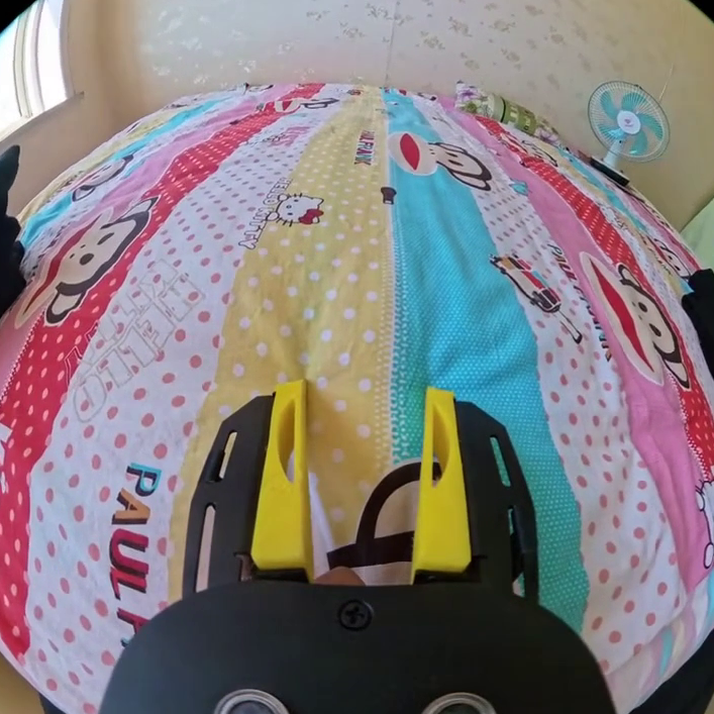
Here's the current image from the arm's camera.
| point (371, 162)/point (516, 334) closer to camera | Point (516, 334) |
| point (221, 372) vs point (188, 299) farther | Point (188, 299) |
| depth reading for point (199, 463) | 14 cm |
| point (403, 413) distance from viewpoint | 17 cm |
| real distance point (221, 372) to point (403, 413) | 12 cm |
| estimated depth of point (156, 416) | 15 cm |
